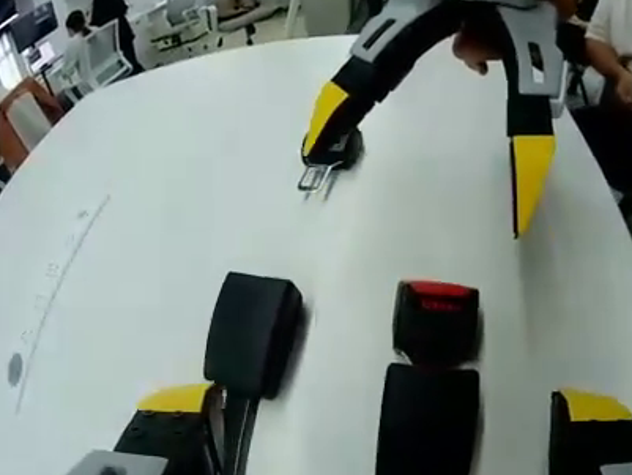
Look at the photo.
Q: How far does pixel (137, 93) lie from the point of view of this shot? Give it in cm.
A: Depth: 61.7 cm.
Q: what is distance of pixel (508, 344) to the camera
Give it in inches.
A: It's 6.9 in away.
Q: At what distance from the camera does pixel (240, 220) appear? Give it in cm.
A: 29.0 cm.
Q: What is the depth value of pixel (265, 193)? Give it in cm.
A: It's about 30.7 cm away.
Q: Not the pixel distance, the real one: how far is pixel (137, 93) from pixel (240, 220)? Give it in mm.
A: My estimate is 554 mm.
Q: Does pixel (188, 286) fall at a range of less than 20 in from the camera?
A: Yes.
